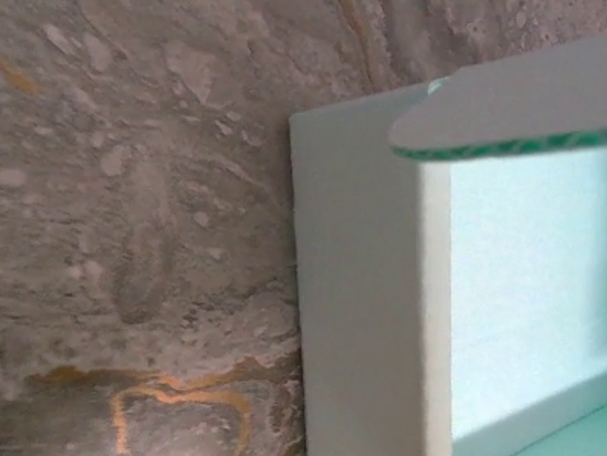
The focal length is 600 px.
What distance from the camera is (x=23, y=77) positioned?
96mm

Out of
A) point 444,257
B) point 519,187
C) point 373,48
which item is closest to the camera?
point 444,257

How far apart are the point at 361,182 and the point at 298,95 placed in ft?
0.104

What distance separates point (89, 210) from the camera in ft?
0.337

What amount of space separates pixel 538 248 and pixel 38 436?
12.9 centimetres

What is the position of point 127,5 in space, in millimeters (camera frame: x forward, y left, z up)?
(103, 28, 36)

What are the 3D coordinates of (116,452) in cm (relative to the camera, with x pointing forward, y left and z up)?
(10.8, 3.4, -4.1)

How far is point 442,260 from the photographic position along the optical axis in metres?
0.088

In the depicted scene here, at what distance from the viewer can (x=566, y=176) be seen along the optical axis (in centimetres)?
16.4

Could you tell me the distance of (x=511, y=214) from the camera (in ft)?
0.507

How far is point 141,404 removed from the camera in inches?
4.34

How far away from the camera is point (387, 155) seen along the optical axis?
0.301 feet

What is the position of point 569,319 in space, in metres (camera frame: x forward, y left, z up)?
(0.176, -0.082, -0.028)

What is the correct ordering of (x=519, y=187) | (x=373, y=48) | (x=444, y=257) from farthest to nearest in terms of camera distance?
(x=519, y=187) → (x=373, y=48) → (x=444, y=257)

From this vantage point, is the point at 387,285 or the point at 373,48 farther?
the point at 373,48

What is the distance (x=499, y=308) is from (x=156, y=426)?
0.308 ft

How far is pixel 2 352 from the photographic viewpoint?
3.83 inches

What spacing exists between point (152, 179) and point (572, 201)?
0.119 m

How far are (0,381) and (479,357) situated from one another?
0.112m

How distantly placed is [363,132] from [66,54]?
0.048 m

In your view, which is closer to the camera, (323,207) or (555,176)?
(323,207)

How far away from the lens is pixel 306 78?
0.403ft

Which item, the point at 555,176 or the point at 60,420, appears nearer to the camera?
the point at 60,420
